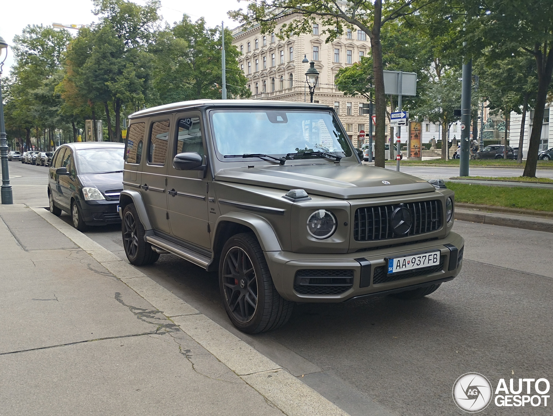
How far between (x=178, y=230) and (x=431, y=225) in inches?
98.0

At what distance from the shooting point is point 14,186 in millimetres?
22094

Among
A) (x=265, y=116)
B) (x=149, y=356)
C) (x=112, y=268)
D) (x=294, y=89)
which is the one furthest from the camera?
(x=294, y=89)

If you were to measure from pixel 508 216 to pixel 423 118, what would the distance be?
36.9 metres

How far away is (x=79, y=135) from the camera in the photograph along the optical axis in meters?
79.6

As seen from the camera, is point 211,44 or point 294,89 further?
point 294,89

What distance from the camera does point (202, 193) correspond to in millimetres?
4801

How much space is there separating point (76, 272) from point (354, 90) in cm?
4575

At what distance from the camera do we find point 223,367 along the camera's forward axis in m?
3.42

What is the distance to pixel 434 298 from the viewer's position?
5102 mm

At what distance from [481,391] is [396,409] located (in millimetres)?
600

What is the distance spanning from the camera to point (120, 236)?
9.27m

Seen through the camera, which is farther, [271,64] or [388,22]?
[271,64]

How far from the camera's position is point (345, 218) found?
3695 mm

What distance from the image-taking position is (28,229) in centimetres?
958

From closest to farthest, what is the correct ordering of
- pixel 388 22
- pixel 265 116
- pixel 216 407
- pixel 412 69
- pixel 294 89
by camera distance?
pixel 216 407 → pixel 265 116 → pixel 388 22 → pixel 412 69 → pixel 294 89

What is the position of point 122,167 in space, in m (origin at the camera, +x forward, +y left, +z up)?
(10.55, 2.99, 0.80)

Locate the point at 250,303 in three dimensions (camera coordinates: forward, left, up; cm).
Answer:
(406, 19, -71)

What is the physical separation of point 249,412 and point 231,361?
70cm

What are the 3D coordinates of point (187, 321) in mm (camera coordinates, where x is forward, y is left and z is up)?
(4293, 702, -902)

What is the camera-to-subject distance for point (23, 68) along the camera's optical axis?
70000 mm

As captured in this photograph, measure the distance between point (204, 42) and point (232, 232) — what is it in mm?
46677

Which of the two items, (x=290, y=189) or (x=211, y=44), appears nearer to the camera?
(x=290, y=189)
